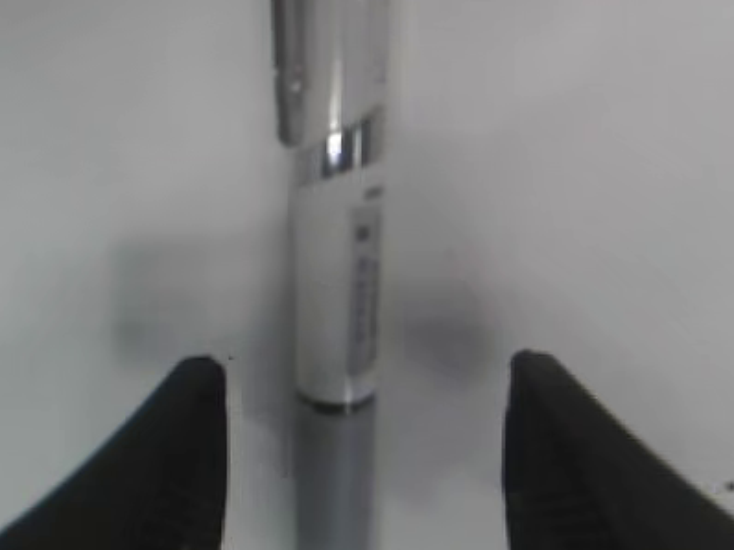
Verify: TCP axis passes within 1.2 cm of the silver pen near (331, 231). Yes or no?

no

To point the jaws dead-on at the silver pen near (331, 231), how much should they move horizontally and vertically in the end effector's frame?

5 mm to the left and 23 mm up

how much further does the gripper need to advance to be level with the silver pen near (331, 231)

10 mm

